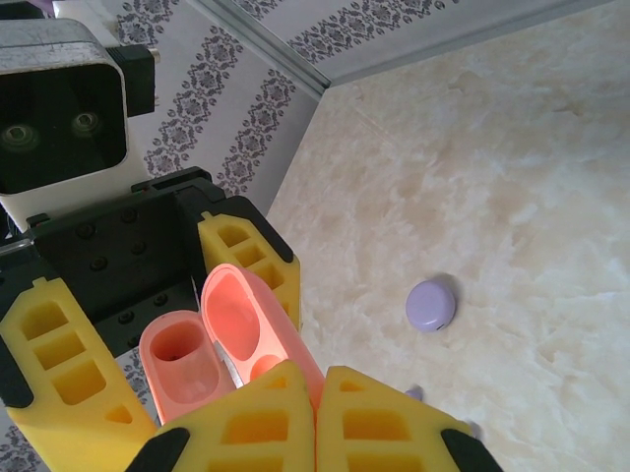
Tell me how far it is between the spot at pixel <83, 355> and the spot at pixel <360, 213>. (in inches) 17.6in
Identify the one closer to the camera: the spot at pixel <88, 276> or the spot at pixel <83, 355>. The spot at pixel <83, 355>
I need the depth offset of the spot at pixel <294, 219> relative to the spot at pixel <508, 99>, please. (in inches) 10.3in
What's the length of the vector from the spot at pixel <294, 219> to the spot at pixel <457, 31>? (in inches) 14.5in
Estimate how far from the lens the spot at pixel <360, 213> is. (in inches) 20.9in
What's the range from the camera to the spot at pixel <600, 186>? (in inches) 11.8in
